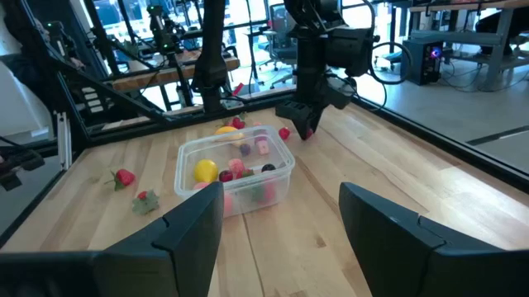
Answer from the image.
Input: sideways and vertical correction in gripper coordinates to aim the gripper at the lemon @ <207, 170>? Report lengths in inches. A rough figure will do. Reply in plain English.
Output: Shift 4 in left and 5 in down.
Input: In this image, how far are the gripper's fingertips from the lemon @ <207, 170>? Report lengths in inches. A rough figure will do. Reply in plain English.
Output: Close to 14 in.
